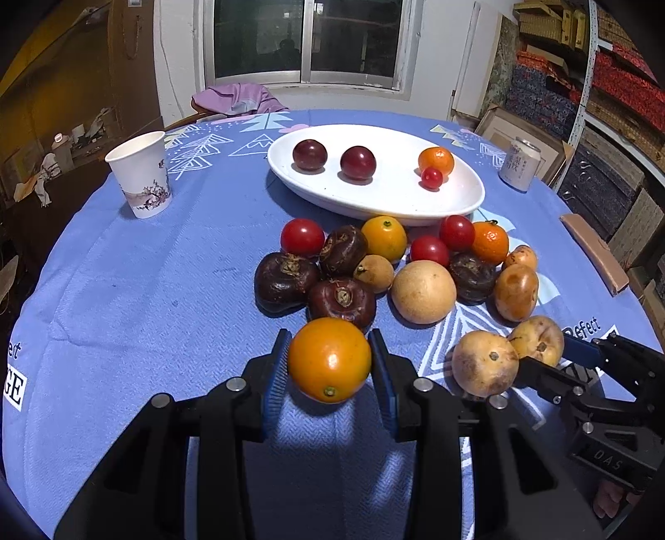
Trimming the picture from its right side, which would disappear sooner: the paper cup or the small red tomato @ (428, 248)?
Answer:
the small red tomato
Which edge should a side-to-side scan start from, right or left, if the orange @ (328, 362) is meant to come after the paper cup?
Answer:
left
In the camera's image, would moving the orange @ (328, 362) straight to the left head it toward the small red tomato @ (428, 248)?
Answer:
no
